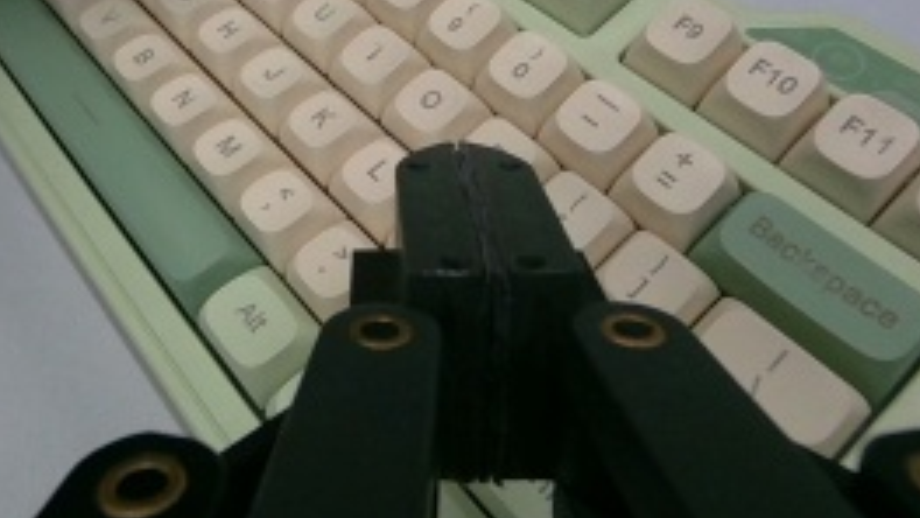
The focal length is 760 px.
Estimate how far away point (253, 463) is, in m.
0.062
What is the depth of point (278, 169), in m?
0.159
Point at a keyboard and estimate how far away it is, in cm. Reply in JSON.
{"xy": [327, 8], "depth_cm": 17.9}
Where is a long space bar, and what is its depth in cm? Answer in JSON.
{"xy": [194, 246], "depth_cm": 15.1}
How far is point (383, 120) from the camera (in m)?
0.166
